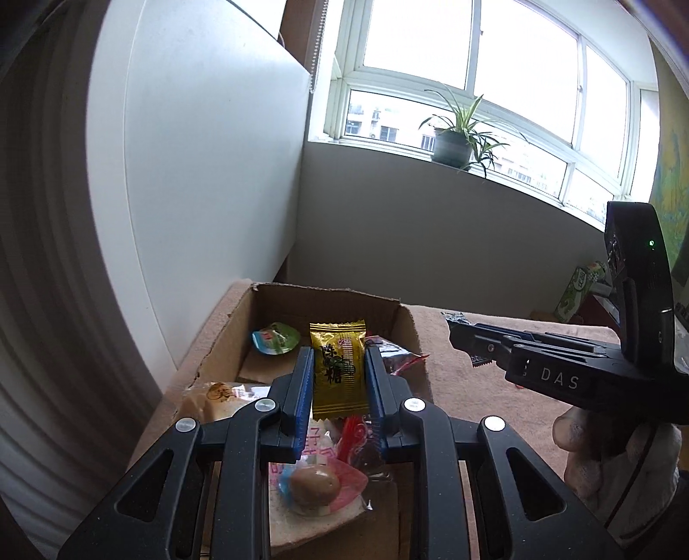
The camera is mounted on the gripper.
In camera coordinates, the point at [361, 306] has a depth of 28.2 cm.
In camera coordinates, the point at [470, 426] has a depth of 6.8 cm.
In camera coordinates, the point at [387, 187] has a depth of 71.2 cm.
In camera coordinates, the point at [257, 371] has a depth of 24.4 cm.
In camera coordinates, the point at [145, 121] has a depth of 12.9 cm.
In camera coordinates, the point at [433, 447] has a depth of 6.0 cm.
